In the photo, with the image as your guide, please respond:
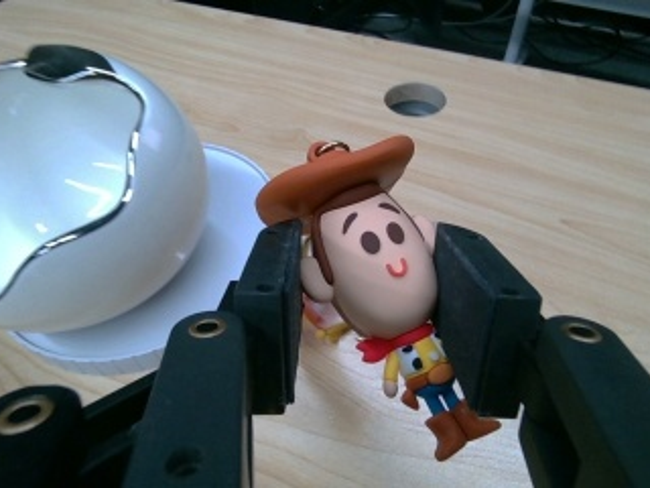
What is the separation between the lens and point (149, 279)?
0.195m

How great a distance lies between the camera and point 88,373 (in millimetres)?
220

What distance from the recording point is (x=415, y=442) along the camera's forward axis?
0.630ft

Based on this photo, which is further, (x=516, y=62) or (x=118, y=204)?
(x=516, y=62)

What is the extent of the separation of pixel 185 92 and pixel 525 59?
1484mm

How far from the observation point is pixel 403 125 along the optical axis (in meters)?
0.337

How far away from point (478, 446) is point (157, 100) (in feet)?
0.667

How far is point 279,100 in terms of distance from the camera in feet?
1.211

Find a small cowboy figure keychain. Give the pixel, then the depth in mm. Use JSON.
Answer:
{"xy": [380, 275], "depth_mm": 86}

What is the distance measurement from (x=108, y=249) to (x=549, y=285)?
217 mm

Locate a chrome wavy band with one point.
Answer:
[137,139]

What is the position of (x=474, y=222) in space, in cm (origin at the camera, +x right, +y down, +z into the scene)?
(9.2, -1.3, 27.0)

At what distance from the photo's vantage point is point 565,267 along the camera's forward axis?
24.5 cm

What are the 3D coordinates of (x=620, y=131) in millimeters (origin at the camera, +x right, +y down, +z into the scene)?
(216, -82, 317)

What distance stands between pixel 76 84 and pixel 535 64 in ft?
5.678

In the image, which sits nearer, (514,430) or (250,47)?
(514,430)

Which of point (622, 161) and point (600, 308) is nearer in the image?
point (600, 308)

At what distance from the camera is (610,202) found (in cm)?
27.3

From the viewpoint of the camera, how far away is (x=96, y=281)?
174 mm
